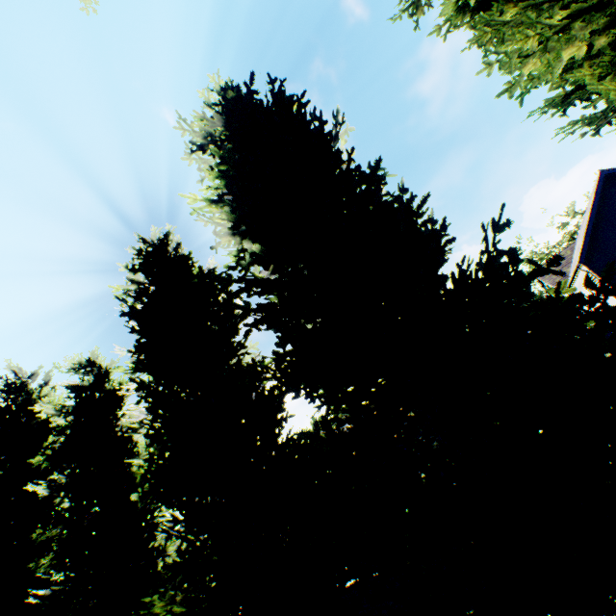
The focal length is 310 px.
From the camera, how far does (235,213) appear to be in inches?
213

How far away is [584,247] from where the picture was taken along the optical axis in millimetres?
22203

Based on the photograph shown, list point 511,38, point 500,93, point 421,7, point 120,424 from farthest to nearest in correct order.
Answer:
point 120,424, point 421,7, point 500,93, point 511,38

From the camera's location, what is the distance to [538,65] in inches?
234

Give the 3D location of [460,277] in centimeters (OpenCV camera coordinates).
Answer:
(201, -40, 406)

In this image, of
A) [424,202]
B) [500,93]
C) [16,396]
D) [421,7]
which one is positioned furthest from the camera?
[16,396]

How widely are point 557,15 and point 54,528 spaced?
15.8 m

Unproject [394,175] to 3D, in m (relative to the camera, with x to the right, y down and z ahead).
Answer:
(1.70, -2.61, 6.08)

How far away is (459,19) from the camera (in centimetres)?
708

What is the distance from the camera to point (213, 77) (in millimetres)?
7742

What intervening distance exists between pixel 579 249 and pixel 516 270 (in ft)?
90.5

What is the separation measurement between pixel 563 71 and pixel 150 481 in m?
11.4

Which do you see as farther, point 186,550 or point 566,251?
point 566,251

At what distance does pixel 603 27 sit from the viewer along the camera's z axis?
4609 mm

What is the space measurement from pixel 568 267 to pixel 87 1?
41.6 metres

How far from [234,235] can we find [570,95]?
6.90 metres

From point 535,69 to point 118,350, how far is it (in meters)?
11.1

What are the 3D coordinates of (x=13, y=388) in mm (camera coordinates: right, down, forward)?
(-12955, 3541, 13570)

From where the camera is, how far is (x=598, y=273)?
22.0 meters

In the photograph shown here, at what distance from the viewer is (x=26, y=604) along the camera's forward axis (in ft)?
32.3

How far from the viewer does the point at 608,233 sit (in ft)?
72.0

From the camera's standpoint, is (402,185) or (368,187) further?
(402,185)

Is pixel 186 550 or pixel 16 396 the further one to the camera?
pixel 16 396
